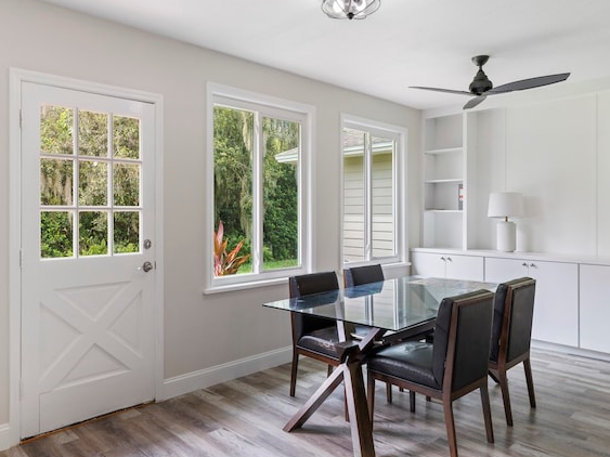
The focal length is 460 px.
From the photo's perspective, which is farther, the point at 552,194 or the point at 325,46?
the point at 552,194

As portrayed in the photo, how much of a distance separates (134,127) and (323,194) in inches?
73.8

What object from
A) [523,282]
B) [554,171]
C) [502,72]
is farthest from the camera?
[554,171]

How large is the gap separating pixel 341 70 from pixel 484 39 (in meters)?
1.19

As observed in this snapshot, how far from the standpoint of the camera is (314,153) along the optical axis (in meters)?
4.24

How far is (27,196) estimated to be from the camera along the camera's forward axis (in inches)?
102

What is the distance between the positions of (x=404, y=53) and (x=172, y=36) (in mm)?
1735

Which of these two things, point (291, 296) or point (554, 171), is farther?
point (554, 171)

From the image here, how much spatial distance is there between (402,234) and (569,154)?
6.13 ft

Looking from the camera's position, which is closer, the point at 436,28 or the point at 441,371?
the point at 441,371

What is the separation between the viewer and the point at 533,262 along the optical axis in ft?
14.7

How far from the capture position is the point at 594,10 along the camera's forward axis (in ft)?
9.17

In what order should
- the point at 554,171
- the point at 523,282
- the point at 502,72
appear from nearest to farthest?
the point at 523,282 < the point at 502,72 < the point at 554,171

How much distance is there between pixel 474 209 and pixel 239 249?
2933mm

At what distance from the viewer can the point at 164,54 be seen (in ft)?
10.4

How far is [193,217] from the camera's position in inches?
132

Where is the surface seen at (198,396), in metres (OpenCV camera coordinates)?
(-0.75, 1.19, 3.27)

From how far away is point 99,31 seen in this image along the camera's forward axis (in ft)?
9.37

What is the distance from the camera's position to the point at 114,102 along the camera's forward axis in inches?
115

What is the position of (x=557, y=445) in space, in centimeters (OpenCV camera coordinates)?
(139, 120, 259)

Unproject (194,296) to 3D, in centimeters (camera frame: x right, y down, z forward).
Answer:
(-81, 50, 338)

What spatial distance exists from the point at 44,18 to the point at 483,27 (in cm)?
273

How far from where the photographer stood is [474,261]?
16.2 feet
